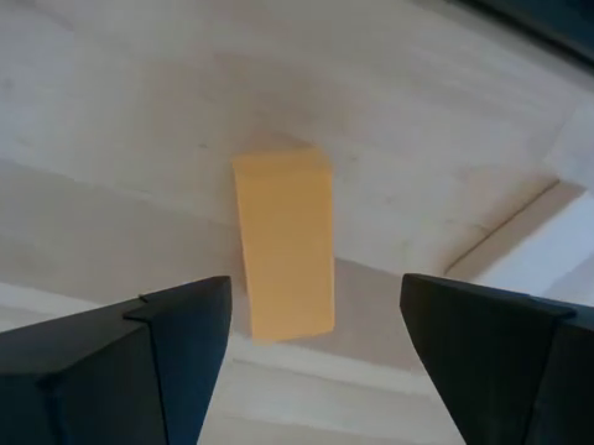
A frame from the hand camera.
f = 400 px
Operator: Determine whether the orange rectangular block near (285,177) is wider than 0.06m. (yes/no)
Robot: no
Operator: how big is the orange rectangular block near (285,177) lengthwise
(Unit: meters) A rough figure will do.
Robot: That's around 0.07m.
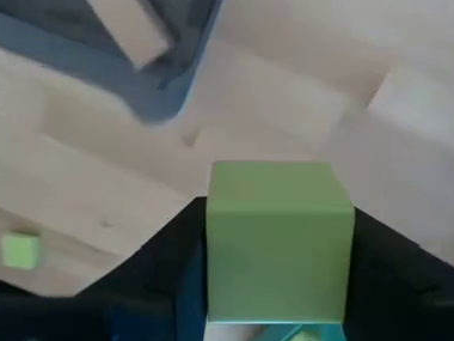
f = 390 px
Operator: Determine whether the yellow-green block near (22,244) is wider than 0.019m. (yes/no)
Robot: yes
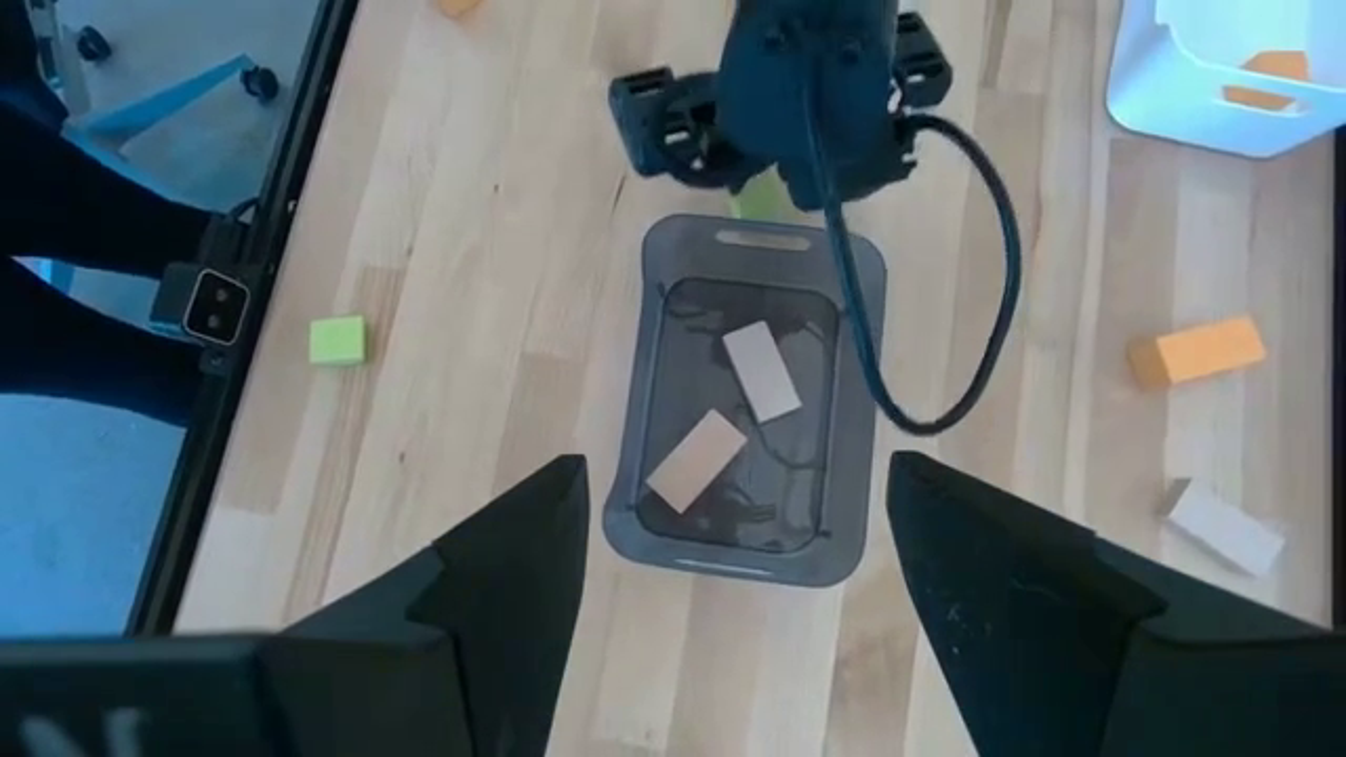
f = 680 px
Operator: Determine whether the orange block near (1216,348) is wider than 0.059m. (yes/no)
Robot: no
